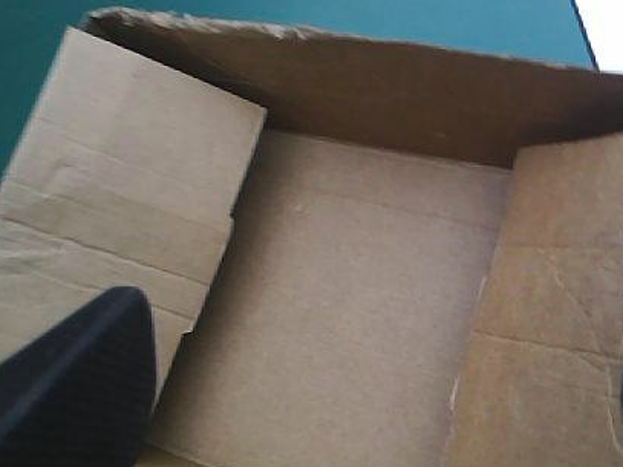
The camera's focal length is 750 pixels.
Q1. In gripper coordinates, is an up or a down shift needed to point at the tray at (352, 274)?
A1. Down.

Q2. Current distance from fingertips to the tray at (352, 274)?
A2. About 27.7 centimeters.

